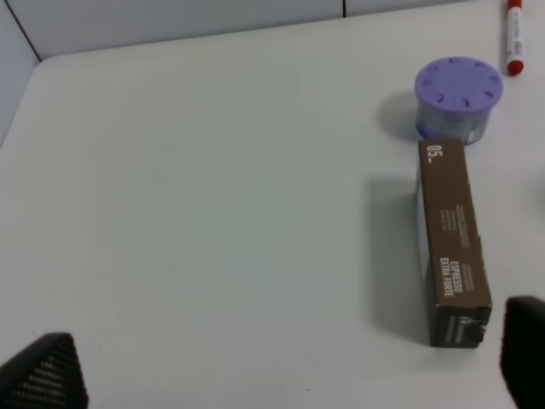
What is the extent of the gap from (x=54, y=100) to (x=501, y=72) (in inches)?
19.52

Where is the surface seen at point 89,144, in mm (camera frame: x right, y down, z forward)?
(-191, -59, 548)

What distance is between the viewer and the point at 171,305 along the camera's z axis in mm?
410

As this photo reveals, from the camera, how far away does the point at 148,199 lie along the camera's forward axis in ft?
1.598

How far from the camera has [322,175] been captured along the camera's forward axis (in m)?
0.482

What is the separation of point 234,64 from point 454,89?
262 mm

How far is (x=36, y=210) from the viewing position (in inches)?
19.46

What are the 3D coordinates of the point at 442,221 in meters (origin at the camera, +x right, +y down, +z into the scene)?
(0.119, 0.015, 0.363)

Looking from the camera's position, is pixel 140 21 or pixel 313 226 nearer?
pixel 313 226

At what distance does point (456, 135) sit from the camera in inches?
18.68

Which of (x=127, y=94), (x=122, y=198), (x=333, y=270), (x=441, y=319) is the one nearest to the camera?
(x=441, y=319)

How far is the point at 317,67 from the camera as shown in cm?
58.9

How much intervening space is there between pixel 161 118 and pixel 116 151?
0.061 m

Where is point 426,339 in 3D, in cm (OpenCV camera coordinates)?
(10.9, 9.8, 36.8)

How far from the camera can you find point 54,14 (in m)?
0.626

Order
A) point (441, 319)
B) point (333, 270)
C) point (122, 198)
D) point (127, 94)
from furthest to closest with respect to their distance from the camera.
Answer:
point (127, 94)
point (122, 198)
point (333, 270)
point (441, 319)

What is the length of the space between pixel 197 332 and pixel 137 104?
297 mm

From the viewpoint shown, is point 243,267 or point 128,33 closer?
point 243,267

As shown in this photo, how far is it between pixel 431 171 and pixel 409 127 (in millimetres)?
128

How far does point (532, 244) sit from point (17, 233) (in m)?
0.442

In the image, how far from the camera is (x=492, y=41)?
58.3cm

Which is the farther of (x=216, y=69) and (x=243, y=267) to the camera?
(x=216, y=69)

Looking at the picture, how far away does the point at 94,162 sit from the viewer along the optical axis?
529mm
